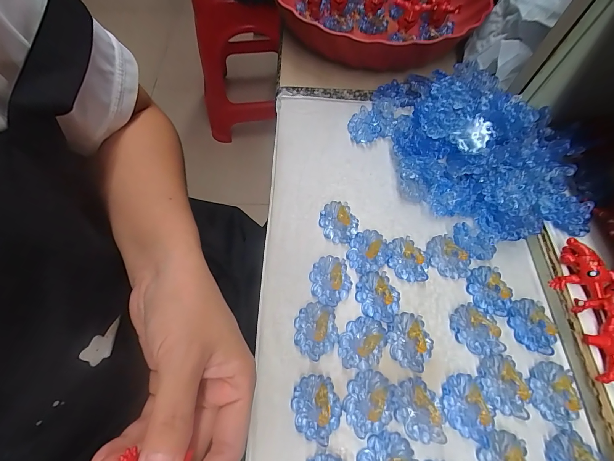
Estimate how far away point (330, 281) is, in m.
0.226
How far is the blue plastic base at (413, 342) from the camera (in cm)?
21.1
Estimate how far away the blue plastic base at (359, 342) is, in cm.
20.7
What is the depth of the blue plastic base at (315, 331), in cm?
21.2
